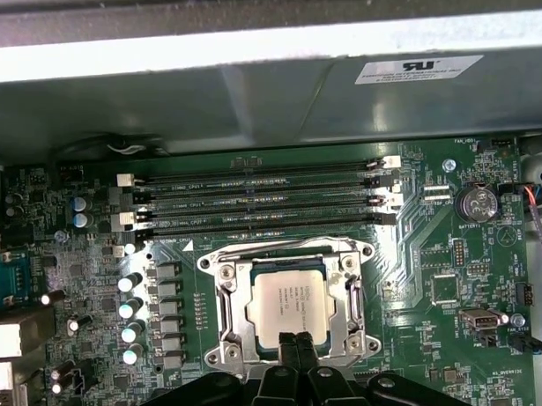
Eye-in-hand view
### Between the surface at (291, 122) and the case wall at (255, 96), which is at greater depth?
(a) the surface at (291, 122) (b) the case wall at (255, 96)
a

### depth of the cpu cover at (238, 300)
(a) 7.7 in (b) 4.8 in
a

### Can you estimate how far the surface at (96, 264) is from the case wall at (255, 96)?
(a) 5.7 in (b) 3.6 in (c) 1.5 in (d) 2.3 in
a

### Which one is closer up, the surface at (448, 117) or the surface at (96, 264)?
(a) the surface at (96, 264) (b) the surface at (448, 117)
b

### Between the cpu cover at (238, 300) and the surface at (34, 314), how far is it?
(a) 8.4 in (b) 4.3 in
b

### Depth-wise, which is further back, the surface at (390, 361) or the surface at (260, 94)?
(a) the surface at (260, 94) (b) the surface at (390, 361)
b

